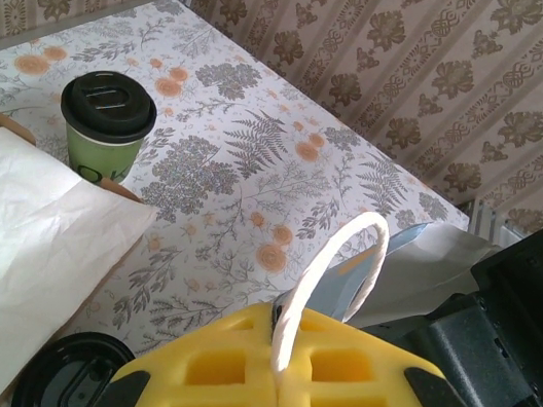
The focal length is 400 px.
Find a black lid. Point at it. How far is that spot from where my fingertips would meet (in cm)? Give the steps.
Where the fingertips would meet: pixel (276, 325), depth ≈ 9.4 cm
Black lid: pixel (106, 105), depth ≈ 37.8 cm
Forward = object depth - fingertip depth = 37.8 - 9.4 = 28.4 cm
Right of the fingertips ≈ -15.6 cm
Down from the fingertips ≈ -10.4 cm
Straight-line distance = sqrt(forward^2 + right^2 + down^2) = sqrt(28.4^2 + (-15.6)^2 + (-10.4)^2) = 34.0 cm
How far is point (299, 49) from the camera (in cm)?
78.8
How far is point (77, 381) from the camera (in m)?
0.318
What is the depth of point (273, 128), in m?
0.653
